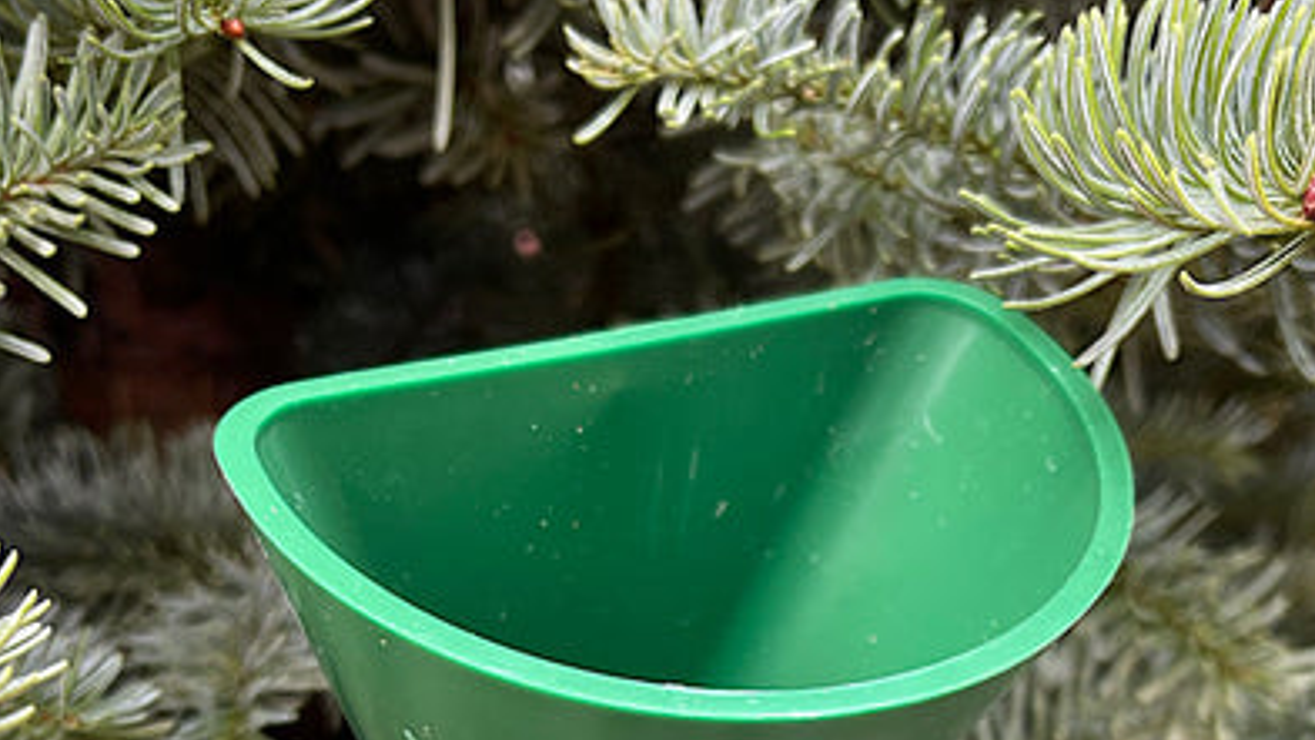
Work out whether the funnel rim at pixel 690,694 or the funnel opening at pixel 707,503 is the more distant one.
The funnel opening.
